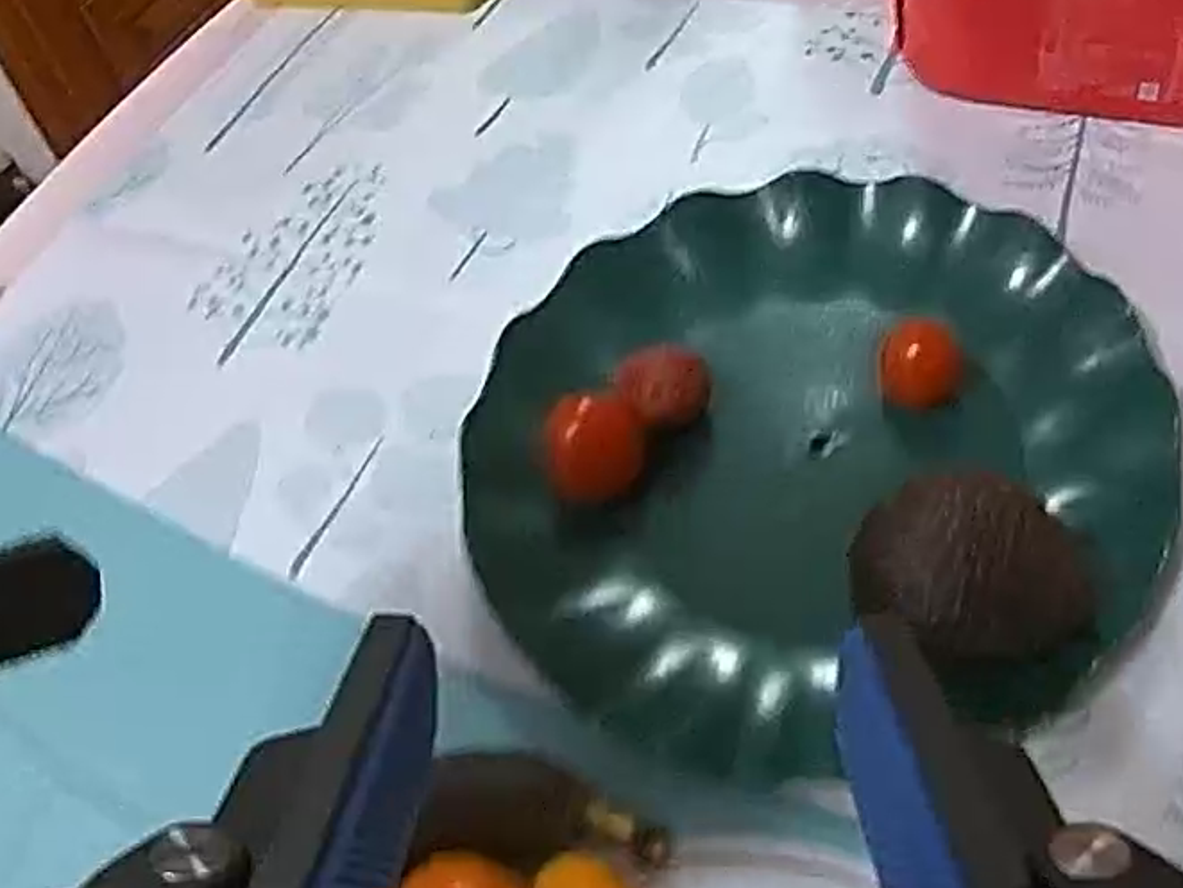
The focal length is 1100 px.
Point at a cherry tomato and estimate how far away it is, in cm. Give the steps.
Position in the image: (595, 446)
Edges: (594, 392), (594, 503)
Apparent size = 503 − 392 = 111 px
Physical size ≈ 3.7 cm
Depth = focal length × physical size / apparent size = 1100 × 3.7 / 111 = 36.7 cm
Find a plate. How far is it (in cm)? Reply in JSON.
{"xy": [684, 607], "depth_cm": 34.5}
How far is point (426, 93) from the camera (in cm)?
56.5
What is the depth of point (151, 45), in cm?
143.3
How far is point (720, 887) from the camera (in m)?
0.289
